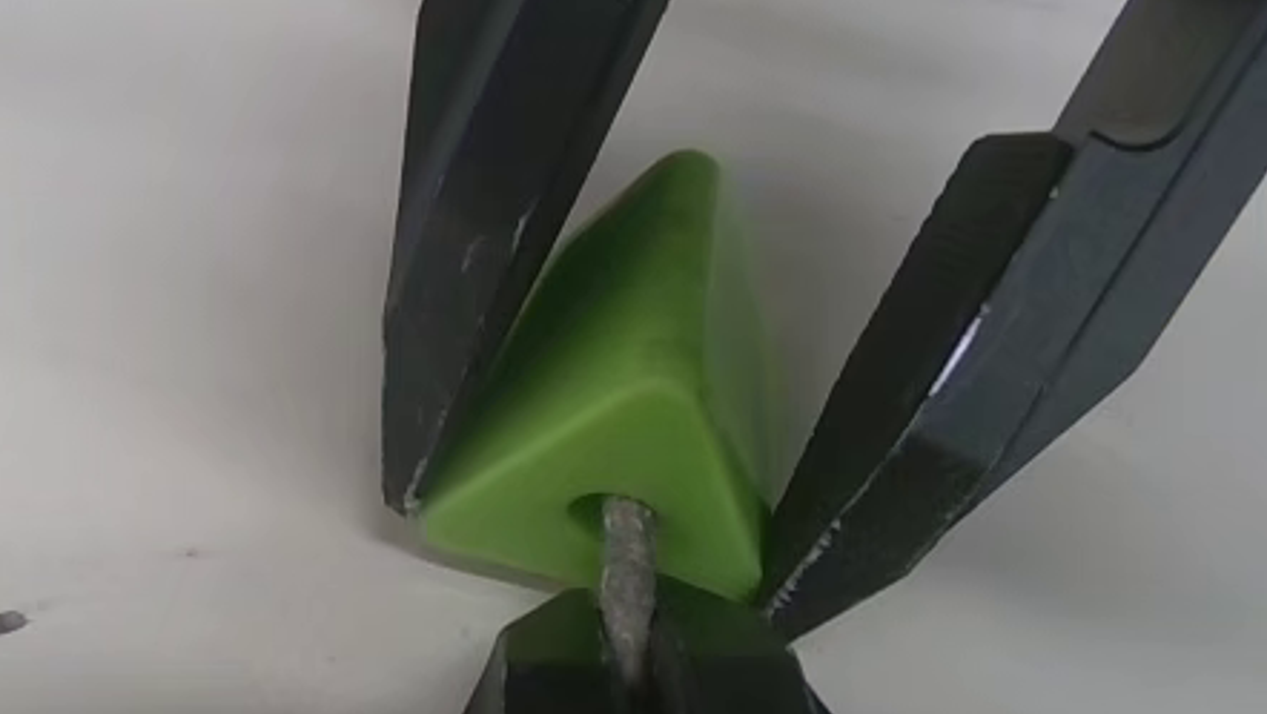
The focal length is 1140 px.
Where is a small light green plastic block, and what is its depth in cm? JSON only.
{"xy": [629, 391], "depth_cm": 8.7}
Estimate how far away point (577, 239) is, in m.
0.10
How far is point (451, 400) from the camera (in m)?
0.09
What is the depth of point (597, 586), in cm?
10.0
